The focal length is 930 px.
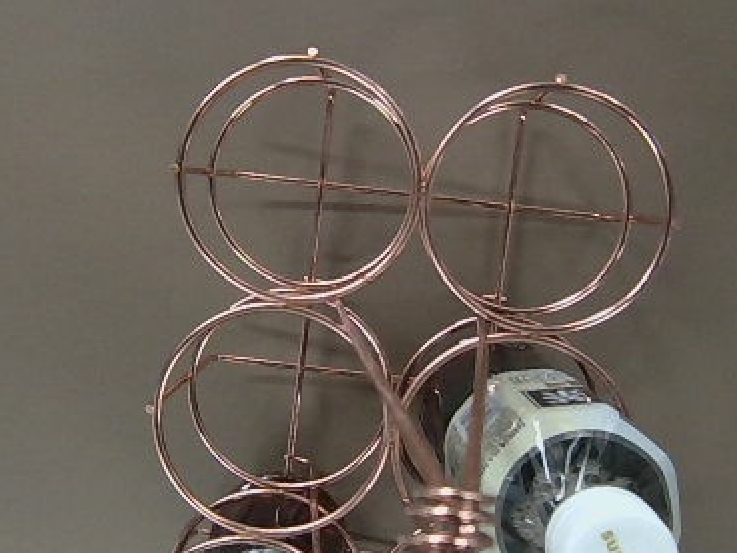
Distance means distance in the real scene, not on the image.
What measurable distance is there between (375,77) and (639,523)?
0.853ft

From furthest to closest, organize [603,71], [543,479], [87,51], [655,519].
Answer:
[87,51], [603,71], [543,479], [655,519]

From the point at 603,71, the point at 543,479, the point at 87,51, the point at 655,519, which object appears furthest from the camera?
the point at 87,51

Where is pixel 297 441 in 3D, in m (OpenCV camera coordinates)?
(-0.035, 0.082, 0.461)

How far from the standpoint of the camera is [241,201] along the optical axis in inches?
18.04

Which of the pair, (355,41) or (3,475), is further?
(3,475)

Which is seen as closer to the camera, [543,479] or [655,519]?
[655,519]

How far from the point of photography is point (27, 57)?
1.534ft

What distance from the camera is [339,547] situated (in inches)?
17.82

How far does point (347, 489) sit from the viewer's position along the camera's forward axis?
45.7 cm

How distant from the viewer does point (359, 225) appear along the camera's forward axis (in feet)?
1.482

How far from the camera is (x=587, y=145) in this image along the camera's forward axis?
1.435 feet

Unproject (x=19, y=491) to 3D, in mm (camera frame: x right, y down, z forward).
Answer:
(-183, 113, 479)

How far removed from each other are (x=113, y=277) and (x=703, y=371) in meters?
0.289

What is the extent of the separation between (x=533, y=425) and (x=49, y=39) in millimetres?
318

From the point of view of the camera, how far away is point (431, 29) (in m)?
0.443

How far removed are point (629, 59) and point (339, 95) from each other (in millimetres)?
135

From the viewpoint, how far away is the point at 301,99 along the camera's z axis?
0.452 meters

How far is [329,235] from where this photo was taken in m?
0.454

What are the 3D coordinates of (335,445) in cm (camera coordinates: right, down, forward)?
(-1.6, 8.4, 45.8)

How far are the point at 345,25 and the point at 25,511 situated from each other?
11.72 inches

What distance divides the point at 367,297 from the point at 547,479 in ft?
0.610
